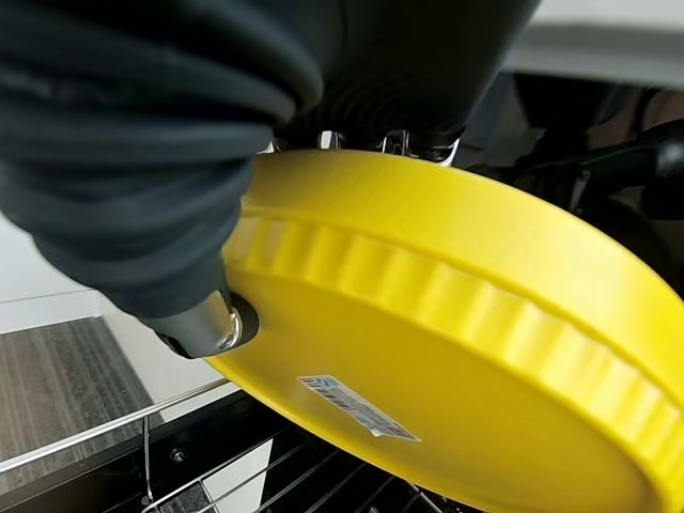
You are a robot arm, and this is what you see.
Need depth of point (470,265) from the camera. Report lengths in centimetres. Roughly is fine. 6cm.
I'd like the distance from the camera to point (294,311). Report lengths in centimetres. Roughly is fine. 10cm.
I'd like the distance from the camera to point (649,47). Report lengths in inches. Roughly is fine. 5in.
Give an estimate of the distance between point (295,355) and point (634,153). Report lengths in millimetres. 176mm.
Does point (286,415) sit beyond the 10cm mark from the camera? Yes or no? Yes.
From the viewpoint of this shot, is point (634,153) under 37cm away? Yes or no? Yes.
